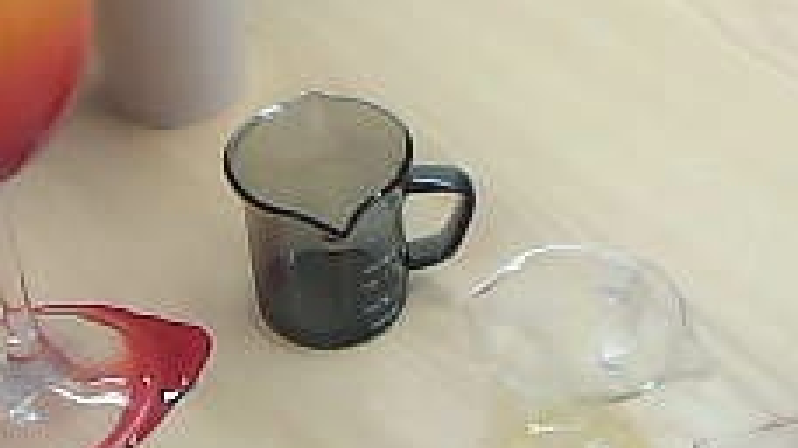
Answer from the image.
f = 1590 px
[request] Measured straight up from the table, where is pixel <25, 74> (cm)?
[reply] 14.4cm
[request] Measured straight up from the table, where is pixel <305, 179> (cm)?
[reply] 5.3cm
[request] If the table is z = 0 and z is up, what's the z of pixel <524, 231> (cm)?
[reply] 0.0cm
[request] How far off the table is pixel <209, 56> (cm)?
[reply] 2.8cm
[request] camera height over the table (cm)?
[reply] 38.0cm
